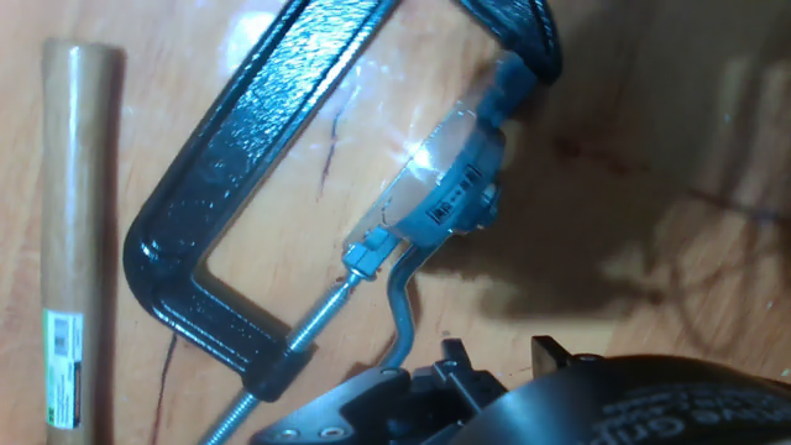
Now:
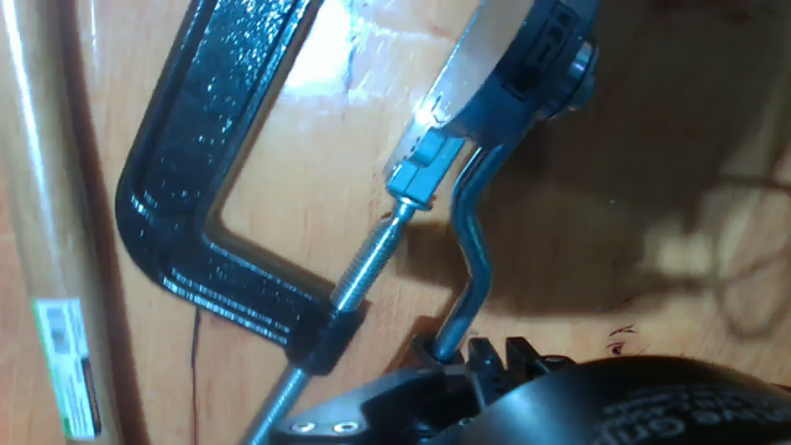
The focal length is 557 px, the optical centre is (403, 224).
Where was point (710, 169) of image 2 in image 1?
[597, 301]
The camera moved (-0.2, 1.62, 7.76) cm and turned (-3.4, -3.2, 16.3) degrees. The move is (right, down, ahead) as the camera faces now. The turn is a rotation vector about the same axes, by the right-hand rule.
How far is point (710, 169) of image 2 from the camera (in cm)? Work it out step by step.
Match in image 1: (597, 301)
Lens distortion: small
Corrected for the turn = (597, 301) rotated by (3.4, 3.2, -16.3) degrees = (641, 206)
Parallax in x = 641 - 710 = -69 px
Pixels from centre = 641 - 403 = 238 px
Depth = (focal length · move right - pixels from centre · move ahead) / parallax = (557 · (-0.2) - 238 · 7.76) / (-69) = (-111.4 - 1846.88) / (-69) = -1958.28 / (-69) = 28.4 cm
